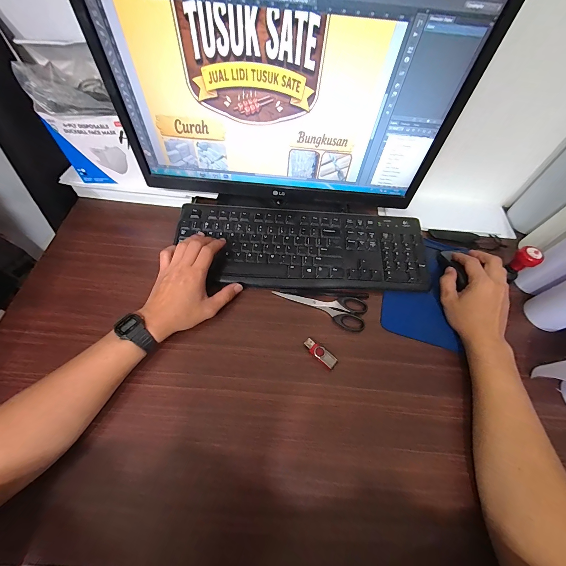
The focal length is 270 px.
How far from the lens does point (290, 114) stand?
0.34m

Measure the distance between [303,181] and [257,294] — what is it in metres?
0.20

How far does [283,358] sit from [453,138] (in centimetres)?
52.2

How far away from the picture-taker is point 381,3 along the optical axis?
255mm

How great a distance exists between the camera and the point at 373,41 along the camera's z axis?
0.28m

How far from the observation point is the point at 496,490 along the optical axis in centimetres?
30.0

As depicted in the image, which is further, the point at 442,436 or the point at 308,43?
the point at 442,436

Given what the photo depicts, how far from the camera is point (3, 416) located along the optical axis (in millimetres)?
274

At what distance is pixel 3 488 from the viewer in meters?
0.26

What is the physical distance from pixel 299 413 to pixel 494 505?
23.4 centimetres

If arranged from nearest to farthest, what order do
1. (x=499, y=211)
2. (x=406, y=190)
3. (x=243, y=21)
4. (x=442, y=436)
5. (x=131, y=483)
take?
(x=243, y=21), (x=131, y=483), (x=442, y=436), (x=406, y=190), (x=499, y=211)

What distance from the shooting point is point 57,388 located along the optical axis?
29.6cm

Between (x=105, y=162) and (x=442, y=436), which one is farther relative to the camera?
(x=105, y=162)

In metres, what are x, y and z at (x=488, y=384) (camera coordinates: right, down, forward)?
(0.265, 0.130, 0.342)

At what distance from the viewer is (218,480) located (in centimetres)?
31.8

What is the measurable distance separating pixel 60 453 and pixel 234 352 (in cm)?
22.3

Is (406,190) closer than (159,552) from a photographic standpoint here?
No

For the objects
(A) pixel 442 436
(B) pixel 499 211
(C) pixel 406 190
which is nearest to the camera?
(A) pixel 442 436

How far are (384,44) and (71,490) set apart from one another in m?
0.60

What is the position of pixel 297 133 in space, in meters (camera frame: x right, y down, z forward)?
(0.020, -0.204, 0.363)

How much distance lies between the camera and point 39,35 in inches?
14.77

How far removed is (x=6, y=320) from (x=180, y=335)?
0.828 ft

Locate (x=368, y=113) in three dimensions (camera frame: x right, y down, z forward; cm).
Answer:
(10.7, -21.5, 33.5)
